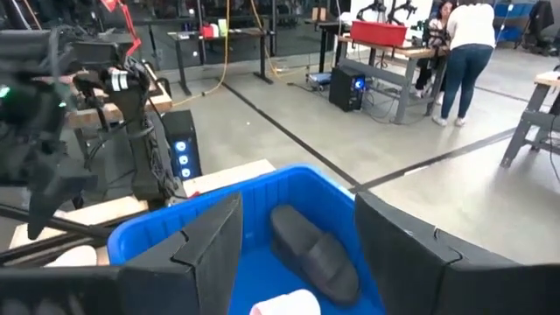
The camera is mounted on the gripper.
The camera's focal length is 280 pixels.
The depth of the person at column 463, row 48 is 10 ft.
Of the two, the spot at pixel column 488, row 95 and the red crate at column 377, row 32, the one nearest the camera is the red crate at column 377, row 32.
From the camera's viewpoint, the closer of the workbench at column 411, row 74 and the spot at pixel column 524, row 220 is the spot at pixel column 524, row 220.
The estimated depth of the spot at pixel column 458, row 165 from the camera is 9 ft.
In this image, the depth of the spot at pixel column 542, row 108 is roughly 8 ft.
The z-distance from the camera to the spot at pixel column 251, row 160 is 9 ft.
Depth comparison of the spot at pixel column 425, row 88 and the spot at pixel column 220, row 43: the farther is the spot at pixel column 220, row 43.
